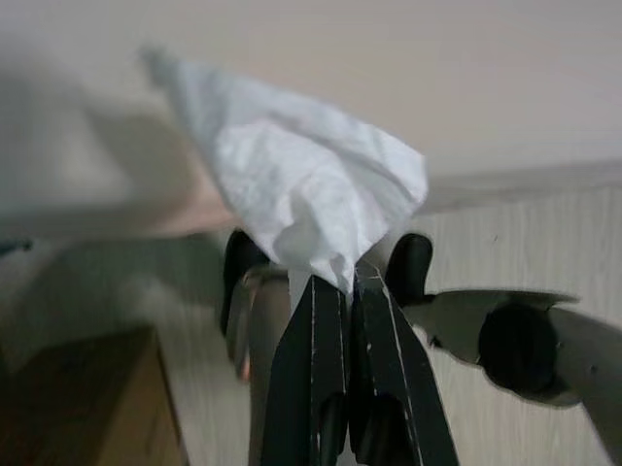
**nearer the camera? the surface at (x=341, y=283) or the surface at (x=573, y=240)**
surface at (x=341, y=283)

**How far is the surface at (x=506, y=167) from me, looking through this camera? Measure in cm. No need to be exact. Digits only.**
26

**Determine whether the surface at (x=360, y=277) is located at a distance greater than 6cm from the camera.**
yes

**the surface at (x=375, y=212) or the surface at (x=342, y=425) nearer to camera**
surface at (x=342, y=425)

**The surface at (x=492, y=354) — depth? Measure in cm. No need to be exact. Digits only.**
41

